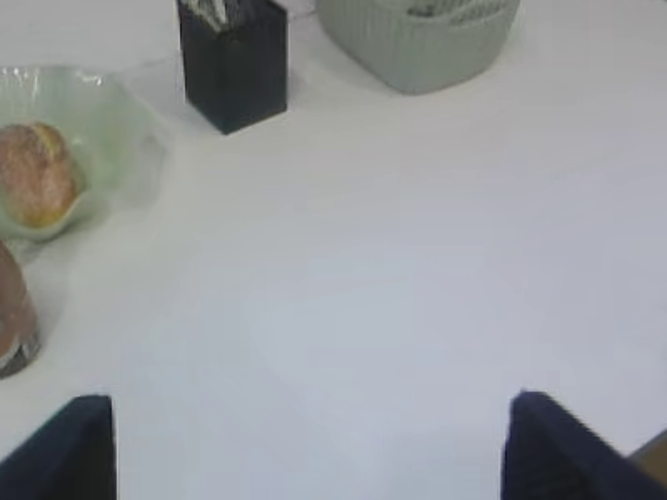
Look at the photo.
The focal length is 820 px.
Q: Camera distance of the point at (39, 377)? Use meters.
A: 0.552 m
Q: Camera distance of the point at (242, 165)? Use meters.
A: 0.720 m
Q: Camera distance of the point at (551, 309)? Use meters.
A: 0.617 m
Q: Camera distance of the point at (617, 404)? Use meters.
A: 0.561 m
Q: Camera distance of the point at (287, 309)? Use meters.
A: 0.604 m
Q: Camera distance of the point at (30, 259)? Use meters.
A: 0.628 m
